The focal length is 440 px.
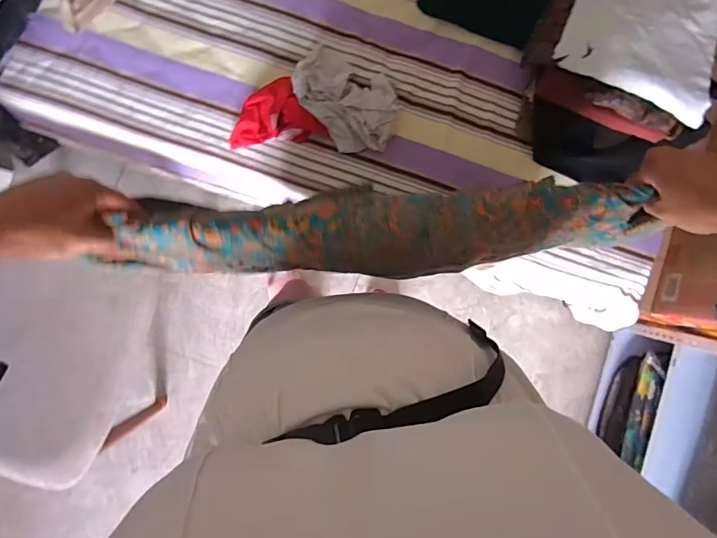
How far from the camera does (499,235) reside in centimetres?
45.4

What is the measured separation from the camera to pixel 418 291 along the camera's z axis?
4.486ft

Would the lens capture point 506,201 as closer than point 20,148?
Yes

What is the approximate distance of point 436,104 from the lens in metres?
0.922

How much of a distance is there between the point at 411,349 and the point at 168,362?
1.173m

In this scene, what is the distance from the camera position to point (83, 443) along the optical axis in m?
0.904

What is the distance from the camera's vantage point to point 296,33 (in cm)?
92.0

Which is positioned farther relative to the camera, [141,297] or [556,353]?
[556,353]

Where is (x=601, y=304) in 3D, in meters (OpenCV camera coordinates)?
(0.615, 0.085, 1.106)

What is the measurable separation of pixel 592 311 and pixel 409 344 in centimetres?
98.4

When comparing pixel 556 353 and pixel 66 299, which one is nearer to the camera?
pixel 66 299

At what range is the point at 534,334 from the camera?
1.358 meters

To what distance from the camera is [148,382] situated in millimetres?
1333

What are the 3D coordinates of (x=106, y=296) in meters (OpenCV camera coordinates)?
(-0.475, 0.048, 0.867)

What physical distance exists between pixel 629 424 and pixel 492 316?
0.446m

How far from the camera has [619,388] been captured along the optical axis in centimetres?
123.0

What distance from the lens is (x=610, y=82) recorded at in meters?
0.761

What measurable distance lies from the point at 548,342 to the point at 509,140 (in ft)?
2.343

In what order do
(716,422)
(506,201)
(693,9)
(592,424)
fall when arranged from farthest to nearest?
(592,424) > (716,422) > (693,9) > (506,201)

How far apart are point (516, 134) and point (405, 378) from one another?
0.756 meters

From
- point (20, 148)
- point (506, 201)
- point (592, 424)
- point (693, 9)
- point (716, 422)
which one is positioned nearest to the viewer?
point (506, 201)

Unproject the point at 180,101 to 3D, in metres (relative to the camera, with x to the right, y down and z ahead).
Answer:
(-0.376, -0.360, 0.929)

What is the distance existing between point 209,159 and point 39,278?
0.387m
